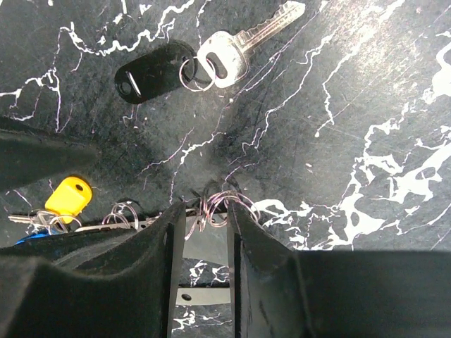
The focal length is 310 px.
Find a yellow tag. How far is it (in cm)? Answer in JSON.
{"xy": [69, 198], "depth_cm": 21.0}
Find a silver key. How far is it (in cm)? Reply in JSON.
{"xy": [231, 47], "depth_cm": 14.5}
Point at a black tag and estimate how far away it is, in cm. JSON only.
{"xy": [146, 77], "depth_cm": 16.0}
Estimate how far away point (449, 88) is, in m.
0.135
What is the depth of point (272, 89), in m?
0.152
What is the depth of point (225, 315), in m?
0.236
